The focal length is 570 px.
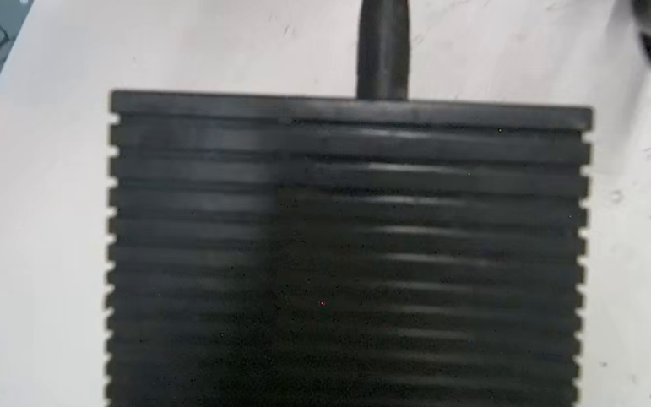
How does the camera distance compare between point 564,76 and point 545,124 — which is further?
point 564,76

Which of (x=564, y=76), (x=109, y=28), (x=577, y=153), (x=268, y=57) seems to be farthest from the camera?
(x=109, y=28)

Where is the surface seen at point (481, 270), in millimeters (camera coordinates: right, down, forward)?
(20, 8, 75)

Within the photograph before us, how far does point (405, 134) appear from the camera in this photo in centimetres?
7.5

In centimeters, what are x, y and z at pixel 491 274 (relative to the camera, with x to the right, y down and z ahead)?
(2.2, 0.8, 7.5)

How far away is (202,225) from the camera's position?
0.254 ft

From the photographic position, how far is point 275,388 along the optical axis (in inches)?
3.07

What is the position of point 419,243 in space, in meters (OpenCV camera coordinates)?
(0.012, 0.005, 0.075)

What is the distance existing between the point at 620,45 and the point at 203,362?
6.79 inches

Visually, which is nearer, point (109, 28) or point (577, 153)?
point (577, 153)

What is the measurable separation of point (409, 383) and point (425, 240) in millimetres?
18

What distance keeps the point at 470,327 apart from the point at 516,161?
2.1 centimetres

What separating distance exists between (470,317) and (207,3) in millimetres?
287

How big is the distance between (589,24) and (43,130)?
1.116 ft

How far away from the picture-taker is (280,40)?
0.279 m

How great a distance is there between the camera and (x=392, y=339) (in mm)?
76

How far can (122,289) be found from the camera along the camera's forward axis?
0.258ft

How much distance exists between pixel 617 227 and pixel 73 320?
0.876 feet

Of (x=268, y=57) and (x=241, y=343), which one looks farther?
(x=268, y=57)

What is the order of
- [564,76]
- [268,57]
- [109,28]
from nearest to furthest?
[564,76] < [268,57] < [109,28]

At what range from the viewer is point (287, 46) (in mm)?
274

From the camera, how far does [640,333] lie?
0.163 metres

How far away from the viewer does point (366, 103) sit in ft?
0.246
